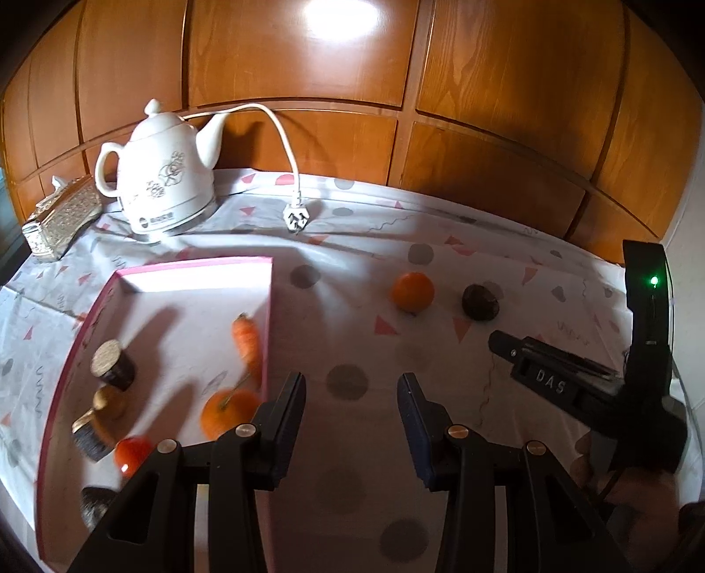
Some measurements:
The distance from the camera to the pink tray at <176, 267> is 22cm.
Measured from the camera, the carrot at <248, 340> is 19cm away.
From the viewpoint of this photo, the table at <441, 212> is 41cm away.
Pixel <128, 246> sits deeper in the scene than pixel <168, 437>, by 14cm.
